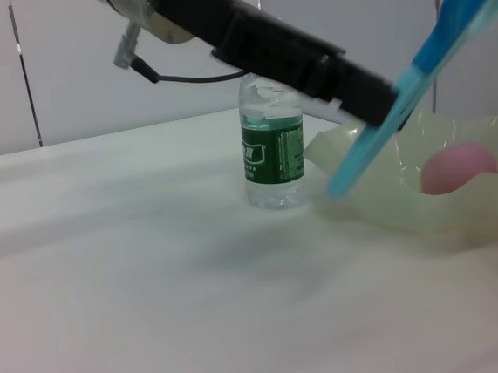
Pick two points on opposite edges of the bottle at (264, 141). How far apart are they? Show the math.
Actual span ≈ 5.6 cm
Endpoints: (243, 142), (303, 140)
Apparent span = √((303 − 243)² + (142 − 140)²) = 60 px
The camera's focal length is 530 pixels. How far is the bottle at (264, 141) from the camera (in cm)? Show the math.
Depth = focal length × actual span / apparent span = 530 × 5.6 / 60 = 49.5 cm
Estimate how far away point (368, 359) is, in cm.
30.7
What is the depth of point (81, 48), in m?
0.820
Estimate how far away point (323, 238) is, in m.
0.452
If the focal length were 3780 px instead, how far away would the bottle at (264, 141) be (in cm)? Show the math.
Depth = focal length × actual span / apparent span = 3780 × 5.6 / 60 = 352.8 cm
